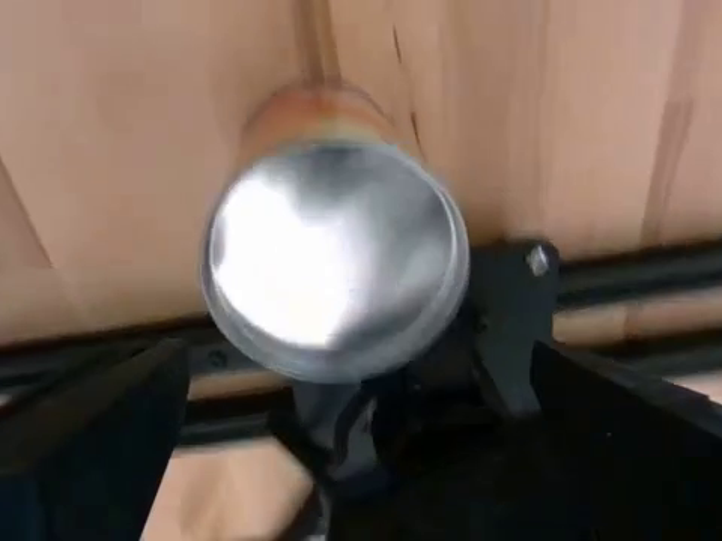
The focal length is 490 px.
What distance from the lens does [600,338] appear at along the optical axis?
0.836ft

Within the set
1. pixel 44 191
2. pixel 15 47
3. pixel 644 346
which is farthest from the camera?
pixel 644 346

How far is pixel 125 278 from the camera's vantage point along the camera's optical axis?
0.22m

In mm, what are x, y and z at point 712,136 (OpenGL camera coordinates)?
(148, 57, -219)

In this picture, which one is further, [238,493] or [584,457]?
[238,493]

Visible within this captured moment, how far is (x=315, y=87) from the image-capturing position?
18.3 cm

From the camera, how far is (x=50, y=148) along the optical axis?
0.19 meters

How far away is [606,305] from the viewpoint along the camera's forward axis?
9.34 inches

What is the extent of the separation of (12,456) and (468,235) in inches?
7.88

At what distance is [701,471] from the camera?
70 millimetres

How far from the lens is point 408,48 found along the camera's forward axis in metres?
0.19

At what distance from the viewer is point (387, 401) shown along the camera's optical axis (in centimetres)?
19.5

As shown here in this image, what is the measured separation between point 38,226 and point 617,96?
0.25m

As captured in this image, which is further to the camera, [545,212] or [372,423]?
[545,212]

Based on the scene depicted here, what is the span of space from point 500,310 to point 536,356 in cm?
10.4

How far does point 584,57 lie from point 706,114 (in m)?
0.06

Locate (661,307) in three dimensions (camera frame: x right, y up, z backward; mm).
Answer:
(146, -18, -250)
